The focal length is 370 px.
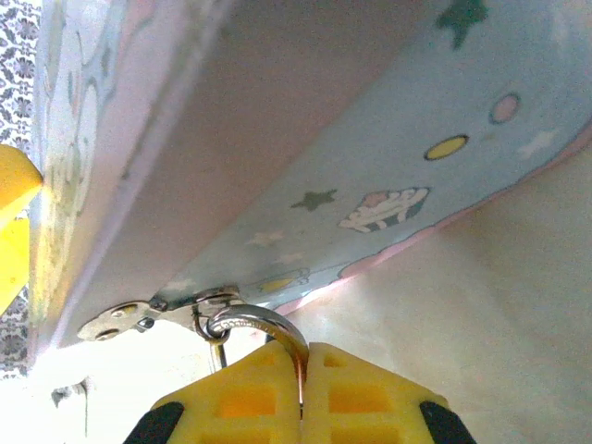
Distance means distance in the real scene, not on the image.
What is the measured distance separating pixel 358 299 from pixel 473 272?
0.118 feet

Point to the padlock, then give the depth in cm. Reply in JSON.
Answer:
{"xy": [262, 323], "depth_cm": 8.9}

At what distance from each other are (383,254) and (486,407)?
1.63 inches

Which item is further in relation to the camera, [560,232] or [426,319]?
[426,319]

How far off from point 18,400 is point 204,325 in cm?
65.3

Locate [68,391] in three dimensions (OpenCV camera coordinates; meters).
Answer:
(-0.269, 0.196, 0.426)

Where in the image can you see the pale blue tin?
(398, 129)

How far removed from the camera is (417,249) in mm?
94

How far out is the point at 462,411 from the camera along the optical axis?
0.273ft

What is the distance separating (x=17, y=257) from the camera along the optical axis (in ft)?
0.63

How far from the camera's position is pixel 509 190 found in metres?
0.08

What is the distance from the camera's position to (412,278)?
0.10 meters

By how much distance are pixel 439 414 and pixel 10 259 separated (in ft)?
0.72

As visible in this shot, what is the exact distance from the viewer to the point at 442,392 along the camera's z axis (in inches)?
3.43

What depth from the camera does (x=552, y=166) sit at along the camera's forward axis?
7.1 centimetres

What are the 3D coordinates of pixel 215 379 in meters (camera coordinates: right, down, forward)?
(-0.016, 0.030, 0.072)

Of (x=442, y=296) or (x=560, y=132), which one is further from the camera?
(x=442, y=296)

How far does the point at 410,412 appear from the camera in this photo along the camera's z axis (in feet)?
0.20
